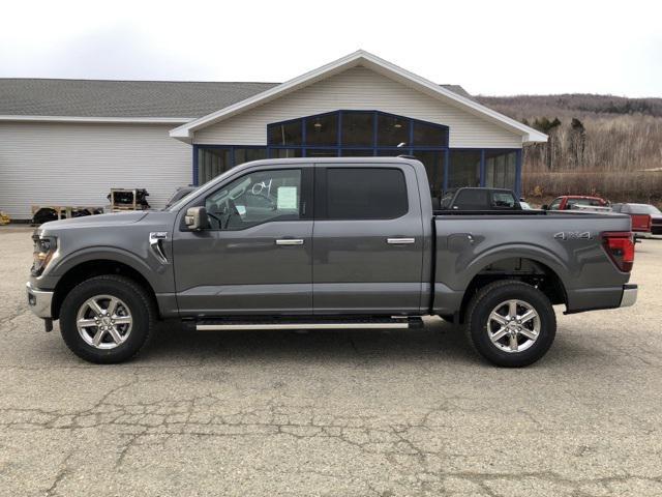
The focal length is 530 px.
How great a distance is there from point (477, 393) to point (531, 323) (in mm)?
1065

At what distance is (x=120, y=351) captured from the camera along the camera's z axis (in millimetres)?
4852

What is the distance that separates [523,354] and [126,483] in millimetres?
3490

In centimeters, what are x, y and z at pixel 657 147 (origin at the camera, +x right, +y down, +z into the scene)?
(4572, -1413, 7475)

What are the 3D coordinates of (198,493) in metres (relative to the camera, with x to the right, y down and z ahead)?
(-0.71, 1.30, 2.85)

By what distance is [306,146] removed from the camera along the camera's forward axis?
18.8 meters

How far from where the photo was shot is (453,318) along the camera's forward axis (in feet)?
17.1

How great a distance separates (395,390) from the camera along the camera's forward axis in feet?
14.3

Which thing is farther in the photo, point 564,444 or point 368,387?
point 368,387

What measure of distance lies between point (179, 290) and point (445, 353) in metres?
2.67

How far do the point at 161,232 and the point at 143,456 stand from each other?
212cm

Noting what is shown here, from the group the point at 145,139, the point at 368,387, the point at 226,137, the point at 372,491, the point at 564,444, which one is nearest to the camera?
the point at 372,491

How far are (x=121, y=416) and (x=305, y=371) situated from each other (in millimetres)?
1612

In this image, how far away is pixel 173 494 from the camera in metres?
2.84

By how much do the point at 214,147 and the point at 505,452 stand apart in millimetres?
16787

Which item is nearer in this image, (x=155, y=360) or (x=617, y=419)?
(x=617, y=419)

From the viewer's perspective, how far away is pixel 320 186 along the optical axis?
4965 millimetres

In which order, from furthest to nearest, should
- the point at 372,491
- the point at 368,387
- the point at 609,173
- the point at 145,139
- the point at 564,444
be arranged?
the point at 609,173, the point at 145,139, the point at 368,387, the point at 564,444, the point at 372,491

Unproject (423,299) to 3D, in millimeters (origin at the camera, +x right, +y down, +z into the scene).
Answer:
(850, 470, 4898)

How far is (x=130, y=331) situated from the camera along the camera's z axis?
485 centimetres

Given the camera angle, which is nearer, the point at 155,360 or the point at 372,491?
the point at 372,491

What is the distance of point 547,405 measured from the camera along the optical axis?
4.07 metres

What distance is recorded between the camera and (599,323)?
6.73m
